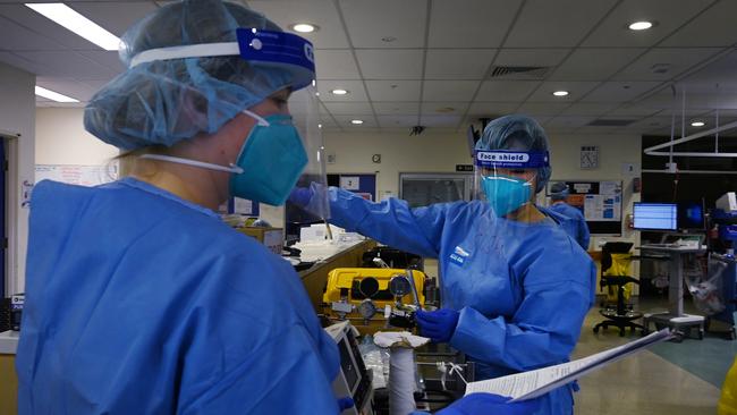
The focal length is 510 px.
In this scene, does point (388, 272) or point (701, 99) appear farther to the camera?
point (701, 99)

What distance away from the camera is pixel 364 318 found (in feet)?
6.27

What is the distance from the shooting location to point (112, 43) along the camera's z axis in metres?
4.28

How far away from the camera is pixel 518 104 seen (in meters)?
6.47

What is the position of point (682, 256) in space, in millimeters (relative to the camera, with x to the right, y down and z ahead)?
(3695, 581, 6066)

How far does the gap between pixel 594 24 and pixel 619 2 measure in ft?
1.24

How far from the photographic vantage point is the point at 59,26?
386 cm

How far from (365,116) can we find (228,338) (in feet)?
22.7

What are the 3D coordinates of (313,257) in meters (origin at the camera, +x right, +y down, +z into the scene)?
(-0.32, 0.29, 2.98)

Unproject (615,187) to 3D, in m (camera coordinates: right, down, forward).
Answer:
(4.04, -0.32, 8.42)

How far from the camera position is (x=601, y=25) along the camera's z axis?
3.75 meters

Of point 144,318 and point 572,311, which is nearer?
point 144,318

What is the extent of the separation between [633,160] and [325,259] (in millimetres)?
7262

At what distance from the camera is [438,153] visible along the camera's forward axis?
28.3 feet

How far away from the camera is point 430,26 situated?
12.6ft

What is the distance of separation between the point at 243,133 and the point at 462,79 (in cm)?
480

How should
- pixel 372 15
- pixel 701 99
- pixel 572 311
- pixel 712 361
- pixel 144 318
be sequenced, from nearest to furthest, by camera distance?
pixel 144 318 → pixel 572 311 → pixel 372 15 → pixel 712 361 → pixel 701 99

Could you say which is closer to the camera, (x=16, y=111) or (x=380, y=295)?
(x=380, y=295)

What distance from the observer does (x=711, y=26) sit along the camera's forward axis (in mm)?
3752

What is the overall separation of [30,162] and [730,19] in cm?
622

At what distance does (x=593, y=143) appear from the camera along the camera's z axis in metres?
8.46

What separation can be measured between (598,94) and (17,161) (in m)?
6.14

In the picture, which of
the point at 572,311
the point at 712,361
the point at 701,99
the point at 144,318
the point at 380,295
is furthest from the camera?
the point at 701,99
